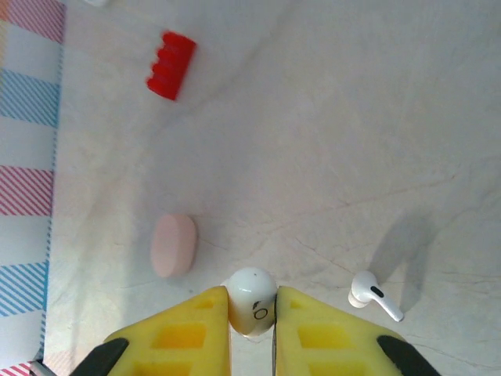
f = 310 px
<question>Is the pink case @ (173, 246) too wide to grasp if the fingers open to 5.7 centimetres? (Y/N)</question>
<answer>N</answer>
<question>camera-relative depth of the loose earbud @ (374, 294) versus the pink case @ (173, 246): farther or closer?</question>
<answer>closer</answer>
<question>camera-relative depth of the white pinched earbud @ (252, 300) versus the loose earbud @ (374, 294): farther or closer?</question>
<answer>closer</answer>
<question>Seen from the camera, does the white pinched earbud @ (252, 300) appear closer or farther than the red ridged block @ (171, 54)?</question>
<answer>closer</answer>
<question>Is the red ridged block @ (171, 54) narrow enough to fit between fingers that open to 6 centimetres? (Y/N)</question>
<answer>Y</answer>
<question>State whether the white pinched earbud @ (252, 300) lies to the right or left of the loose earbud @ (374, 294) as seen in the image.</question>
<answer>left</answer>
